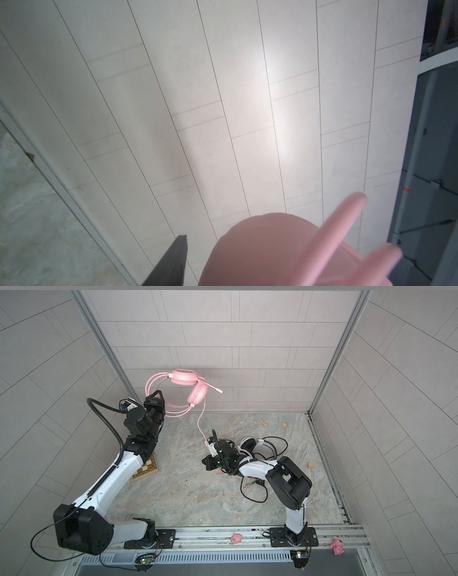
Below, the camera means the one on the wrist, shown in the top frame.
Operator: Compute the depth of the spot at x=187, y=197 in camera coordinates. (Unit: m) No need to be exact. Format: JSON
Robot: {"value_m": 0.49}
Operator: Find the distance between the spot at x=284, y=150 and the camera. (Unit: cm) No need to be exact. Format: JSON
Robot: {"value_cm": 45}
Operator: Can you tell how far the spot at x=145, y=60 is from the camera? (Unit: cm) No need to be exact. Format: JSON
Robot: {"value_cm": 35}
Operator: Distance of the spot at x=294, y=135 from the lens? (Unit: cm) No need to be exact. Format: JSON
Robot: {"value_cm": 44}
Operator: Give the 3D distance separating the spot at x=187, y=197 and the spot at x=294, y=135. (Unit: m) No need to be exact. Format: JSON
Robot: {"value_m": 0.35}
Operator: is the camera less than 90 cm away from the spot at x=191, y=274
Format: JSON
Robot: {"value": true}
